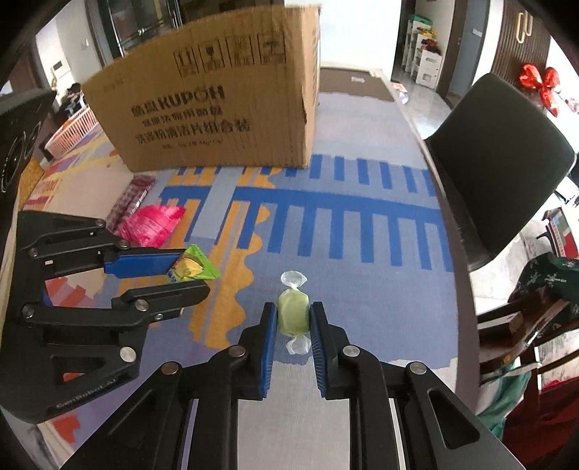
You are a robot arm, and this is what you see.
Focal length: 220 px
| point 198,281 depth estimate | 12 centimeters. |
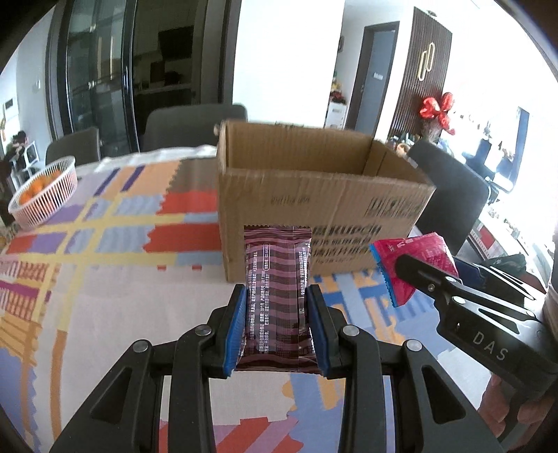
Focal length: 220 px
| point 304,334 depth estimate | 11 centimeters. |
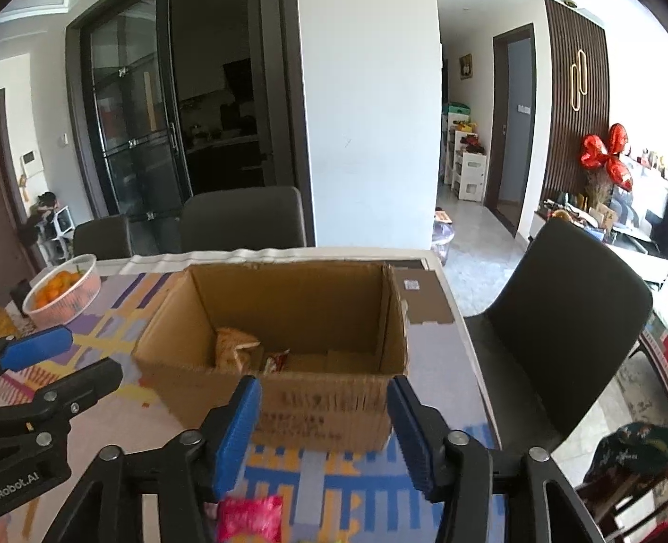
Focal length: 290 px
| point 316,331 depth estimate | 36 centimeters. |
